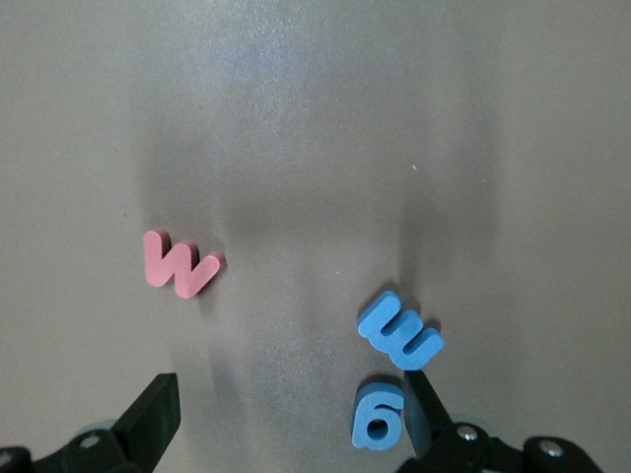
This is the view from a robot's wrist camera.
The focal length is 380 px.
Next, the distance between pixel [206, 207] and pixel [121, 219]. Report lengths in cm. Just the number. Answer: 4.0
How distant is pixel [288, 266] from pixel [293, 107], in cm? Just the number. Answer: 7.0
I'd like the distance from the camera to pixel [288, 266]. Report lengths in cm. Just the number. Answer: 17.5
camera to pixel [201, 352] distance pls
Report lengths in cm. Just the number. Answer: 18.5
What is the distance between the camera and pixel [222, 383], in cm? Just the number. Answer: 18.8
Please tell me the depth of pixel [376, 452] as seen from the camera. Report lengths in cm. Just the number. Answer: 19.5
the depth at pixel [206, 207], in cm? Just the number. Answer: 17.1
